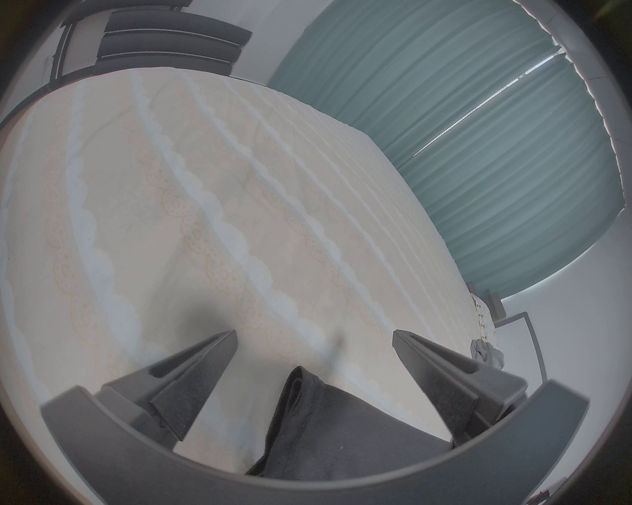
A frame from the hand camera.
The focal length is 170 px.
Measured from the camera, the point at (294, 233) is 15.0 cm away.
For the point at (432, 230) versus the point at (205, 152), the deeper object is the point at (432, 230).
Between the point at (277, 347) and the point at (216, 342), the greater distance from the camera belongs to the point at (277, 347).
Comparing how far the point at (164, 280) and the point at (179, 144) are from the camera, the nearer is the point at (164, 280).
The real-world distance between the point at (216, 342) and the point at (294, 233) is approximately 10.4 cm.
